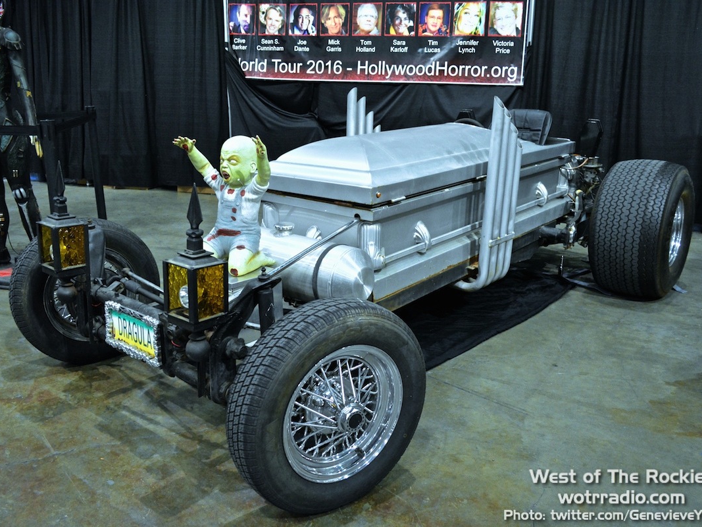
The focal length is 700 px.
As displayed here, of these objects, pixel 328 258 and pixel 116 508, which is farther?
pixel 328 258

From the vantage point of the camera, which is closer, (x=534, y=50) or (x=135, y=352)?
(x=135, y=352)

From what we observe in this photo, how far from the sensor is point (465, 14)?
7.04 m

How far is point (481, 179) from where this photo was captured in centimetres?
433

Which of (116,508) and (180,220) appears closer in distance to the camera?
(116,508)

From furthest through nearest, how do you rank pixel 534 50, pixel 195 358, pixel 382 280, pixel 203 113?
pixel 203 113, pixel 534 50, pixel 382 280, pixel 195 358

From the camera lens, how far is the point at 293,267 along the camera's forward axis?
336 cm

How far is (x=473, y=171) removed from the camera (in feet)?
13.8

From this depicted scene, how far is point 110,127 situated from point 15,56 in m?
3.83

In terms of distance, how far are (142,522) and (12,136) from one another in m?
3.70

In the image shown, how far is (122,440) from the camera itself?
310 centimetres

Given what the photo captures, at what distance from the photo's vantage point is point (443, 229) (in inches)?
162

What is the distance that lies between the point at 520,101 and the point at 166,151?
4430 millimetres

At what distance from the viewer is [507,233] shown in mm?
4307

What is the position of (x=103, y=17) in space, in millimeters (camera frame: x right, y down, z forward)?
(-3096, -3075, 8727)

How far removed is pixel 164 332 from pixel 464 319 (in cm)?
235

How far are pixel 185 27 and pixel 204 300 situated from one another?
22.6ft

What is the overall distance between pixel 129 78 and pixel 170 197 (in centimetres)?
170

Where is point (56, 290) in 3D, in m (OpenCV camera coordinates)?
(-1.39, 0.13, 3.28)

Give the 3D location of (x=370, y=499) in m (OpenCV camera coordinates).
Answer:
(0.08, 0.92, 2.72)

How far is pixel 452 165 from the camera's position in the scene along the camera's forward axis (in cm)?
407

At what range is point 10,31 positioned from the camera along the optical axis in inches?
202

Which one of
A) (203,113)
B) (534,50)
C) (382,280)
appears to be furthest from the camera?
(203,113)
